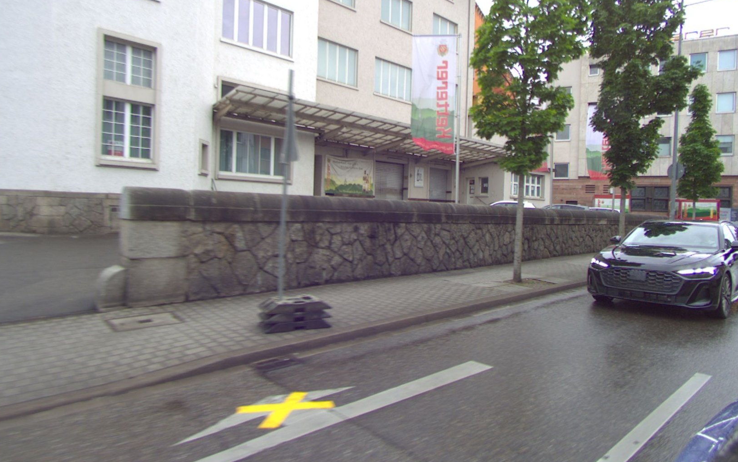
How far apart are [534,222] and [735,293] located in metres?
6.40

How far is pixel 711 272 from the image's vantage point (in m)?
6.94

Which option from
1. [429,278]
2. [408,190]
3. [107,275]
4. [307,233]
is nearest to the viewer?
[107,275]

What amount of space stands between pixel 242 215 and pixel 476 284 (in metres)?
4.51

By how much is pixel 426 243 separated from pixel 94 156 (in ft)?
34.8

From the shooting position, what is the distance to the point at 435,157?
29471 millimetres

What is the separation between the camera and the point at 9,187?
1276 centimetres

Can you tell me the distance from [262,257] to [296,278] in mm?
810

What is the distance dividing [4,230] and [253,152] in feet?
31.7

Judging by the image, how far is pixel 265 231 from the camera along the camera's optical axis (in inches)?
290

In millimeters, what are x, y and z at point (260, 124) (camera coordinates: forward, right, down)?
(19377, -4768, -4502)

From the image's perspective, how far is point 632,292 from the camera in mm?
7375

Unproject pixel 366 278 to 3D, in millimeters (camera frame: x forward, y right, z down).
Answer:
(8915, -56, 895)

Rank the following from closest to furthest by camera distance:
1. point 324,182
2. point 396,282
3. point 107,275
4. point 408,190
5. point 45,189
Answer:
point 107,275 → point 396,282 → point 45,189 → point 324,182 → point 408,190

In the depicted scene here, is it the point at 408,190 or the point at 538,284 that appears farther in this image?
the point at 408,190

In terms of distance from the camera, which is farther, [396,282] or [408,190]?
[408,190]

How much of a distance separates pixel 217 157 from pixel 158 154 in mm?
3500

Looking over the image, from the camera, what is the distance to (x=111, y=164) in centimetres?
1379

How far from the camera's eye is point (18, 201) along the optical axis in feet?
41.7

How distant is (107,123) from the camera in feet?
46.5

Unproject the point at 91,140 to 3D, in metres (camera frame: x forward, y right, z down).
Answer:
(13.36, -8.53, -2.68)

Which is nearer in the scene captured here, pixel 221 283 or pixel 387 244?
pixel 221 283

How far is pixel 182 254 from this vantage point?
647 centimetres
